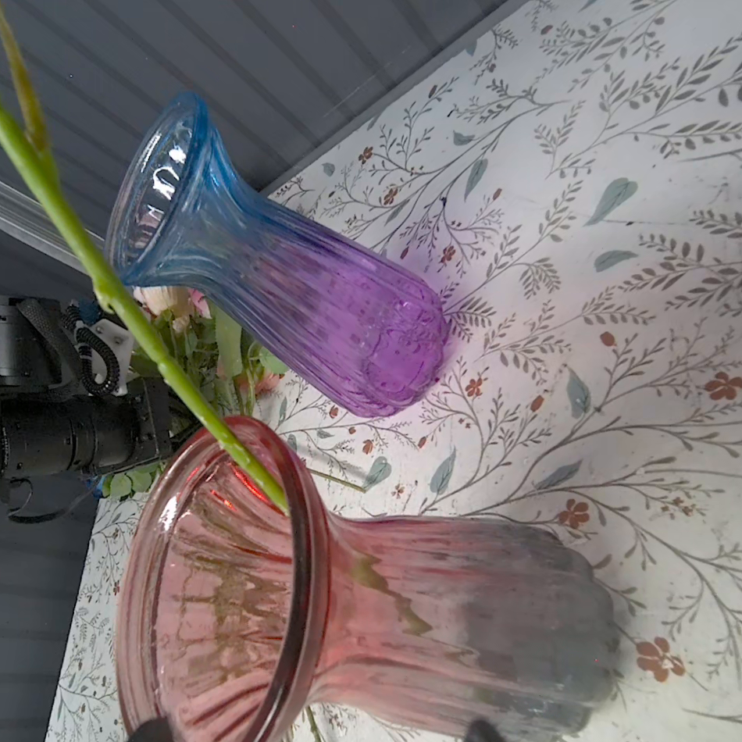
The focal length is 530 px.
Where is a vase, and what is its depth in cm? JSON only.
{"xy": [340, 313], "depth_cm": 32.1}
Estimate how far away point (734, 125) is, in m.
0.282
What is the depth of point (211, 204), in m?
0.258
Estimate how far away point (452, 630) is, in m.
0.185
